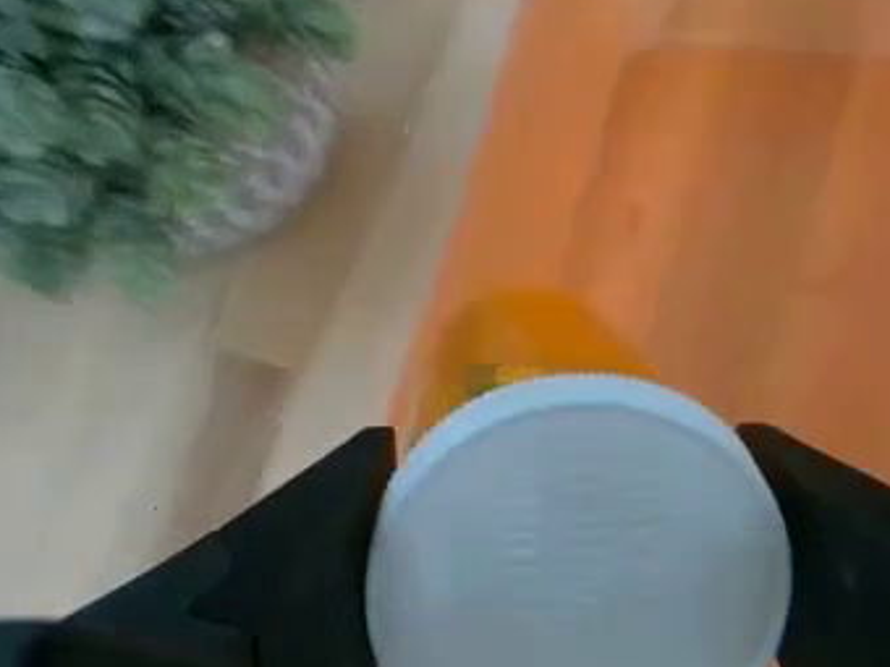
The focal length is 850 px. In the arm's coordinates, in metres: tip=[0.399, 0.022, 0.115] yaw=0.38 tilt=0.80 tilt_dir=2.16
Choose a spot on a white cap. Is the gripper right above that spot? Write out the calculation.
White cap: pixel (577, 589)
Spot straight below the gripper: (577, 470)
Error right in the picture: about 0.001 m
Error up in the picture: about -0.017 m
Picture right, in the arm's axes = (cos(yaw), sin(yaw)) = (cos(0.38), sin(0.38)) = (0.929, 0.371)
Picture up, in the arm's axes = (-sin(yaw), cos(yaw)) = (-0.371, 0.929)
Move = error right * picture right + error up * picture up = 0.001 * (0.929, 0.371) + (-0.017) * (-0.371, 0.929) = (0.007, -0.015) m
Goal = tip + move = (0.399, 0.022) + (0.007, -0.015) = (0.406, 0.007) m
Distance to move = sqrt(0.007^2 + (-0.015)^2) = 0.017 m
Lined up (within 0.02 m)? 0.017 < 0.02, so yes
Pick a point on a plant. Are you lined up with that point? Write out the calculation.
Plant: pixel (30, 1)
Spot straight below the gripper: (577, 470)
Error right in the picture: about -0.112 m
Error up in the picture: about 0.106 m
Picture right, in the arm's axes = (cos(yaw), sin(yaw)) = (cos(0.38), sin(0.38)) = (0.929, 0.371)
Picture up, in the arm's axes = (-sin(yaw), cos(yaw)) = (-0.371, 0.929)
Move = error right * picture right + error up * picture up = -0.112 * (0.929, 0.371) + 0.106 * (-0.371, 0.929) = (-0.143, 0.057) m
Goal = tip + move = (0.399, 0.022) + (-0.143, 0.057) = (0.256, 0.079) m
Distance to move = sqrt((-0.143)^2 + 0.057^2) = 0.154 m
Lined up (within 0.02 m)? 0.154 >= 0.02, so no
